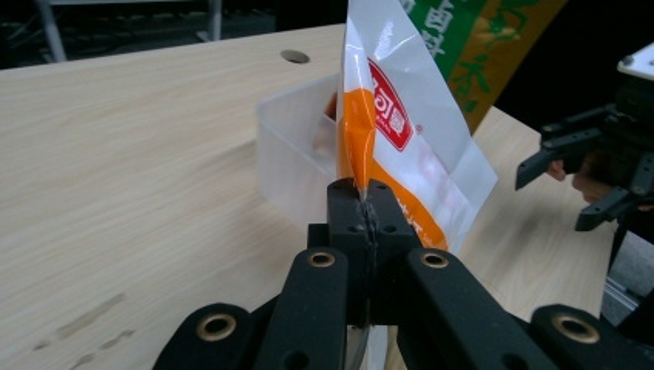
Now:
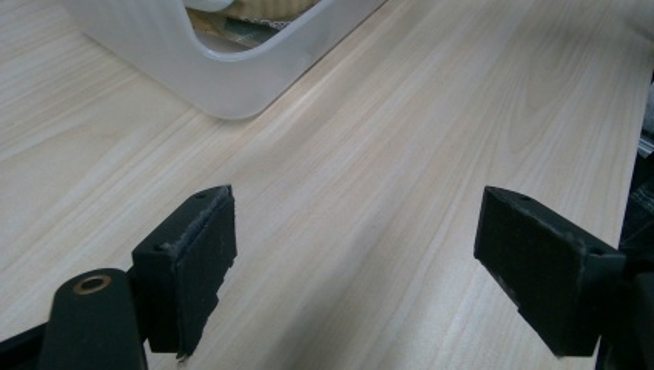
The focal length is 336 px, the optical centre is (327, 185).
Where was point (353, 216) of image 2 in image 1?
hidden
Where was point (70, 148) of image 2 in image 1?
[254, 269]
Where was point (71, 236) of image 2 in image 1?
hidden
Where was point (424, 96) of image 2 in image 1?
hidden
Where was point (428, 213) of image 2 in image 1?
hidden
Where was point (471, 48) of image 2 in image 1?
[488, 228]
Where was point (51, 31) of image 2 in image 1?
[239, 189]
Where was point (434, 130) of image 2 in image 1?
hidden
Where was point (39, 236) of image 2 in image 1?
hidden
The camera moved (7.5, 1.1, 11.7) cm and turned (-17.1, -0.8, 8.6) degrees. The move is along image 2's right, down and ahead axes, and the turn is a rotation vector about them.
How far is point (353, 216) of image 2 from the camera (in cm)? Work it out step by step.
Match in image 1: hidden, so can't triangulate
Depth ≈ 16.5 cm
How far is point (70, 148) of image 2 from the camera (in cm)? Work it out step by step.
Match in image 1: (254, 269)
Lens distortion: small
With the camera's turn undone = (254, 269) rotated by (17.1, 0.8, -8.6) degrees = (267, 176)
Shift in x = 267 − 70 = 197 px
Pixels from centre = 267 − 327 = -60 px
Depth = (focal length × move right − pixels from centre × move ahead) ÷ shift = (336 × 7.5 − (-60) × 11.7) ÷ 197 = (2520 − (-702)) ÷ 197 = 3222 ÷ 197 = 16.4 cm
